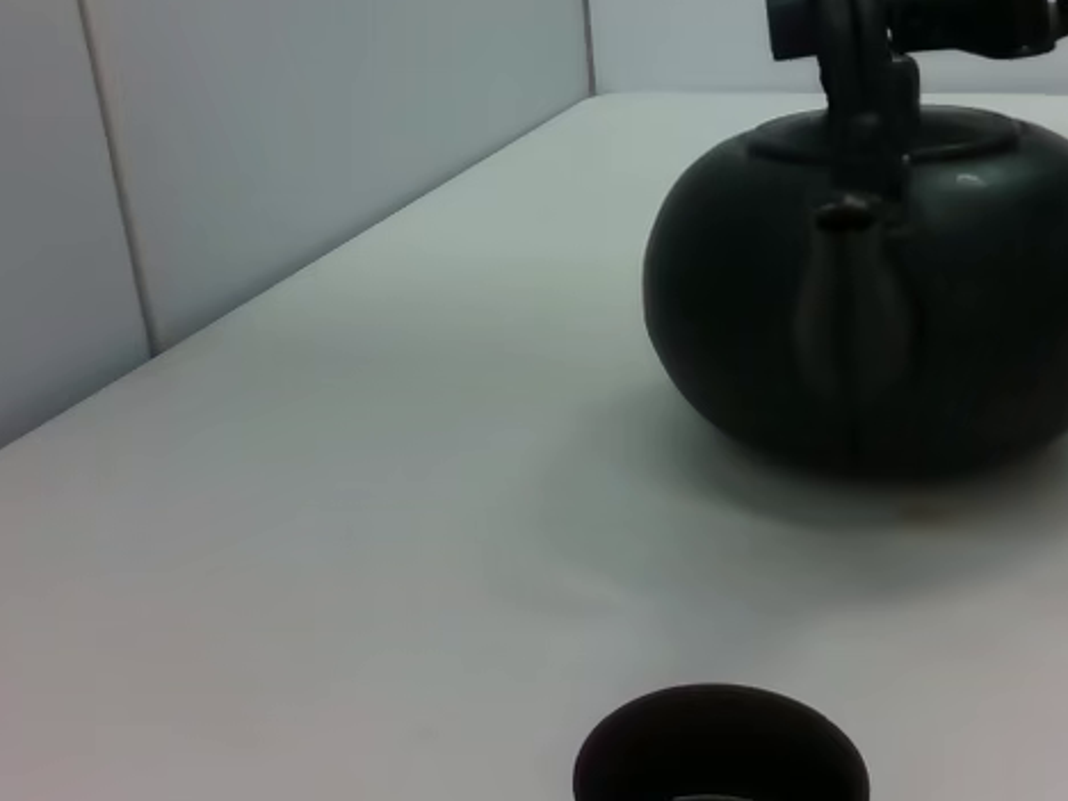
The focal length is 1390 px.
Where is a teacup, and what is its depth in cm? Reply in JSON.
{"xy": [719, 779], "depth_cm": 26.9}
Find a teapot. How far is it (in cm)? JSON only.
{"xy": [897, 284], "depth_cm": 34.4}
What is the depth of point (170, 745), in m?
0.321
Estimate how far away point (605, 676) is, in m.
0.324
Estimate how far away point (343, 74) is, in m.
0.629
